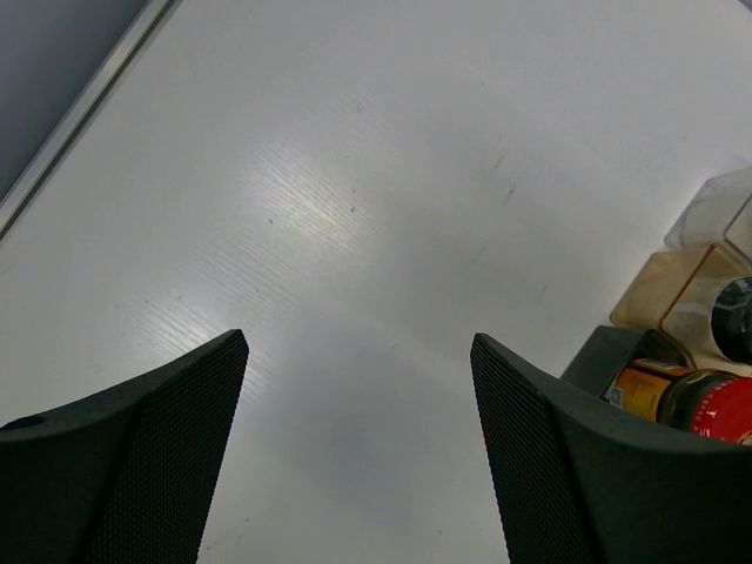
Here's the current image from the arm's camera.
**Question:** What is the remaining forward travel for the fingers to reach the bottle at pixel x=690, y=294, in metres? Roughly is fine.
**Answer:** 0.13 m

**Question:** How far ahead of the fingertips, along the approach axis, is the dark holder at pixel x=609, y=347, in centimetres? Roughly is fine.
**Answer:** 11 cm

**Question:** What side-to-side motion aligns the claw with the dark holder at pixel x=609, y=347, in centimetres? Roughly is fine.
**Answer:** 19 cm to the right

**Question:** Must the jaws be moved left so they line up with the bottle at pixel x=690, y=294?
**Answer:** Nope

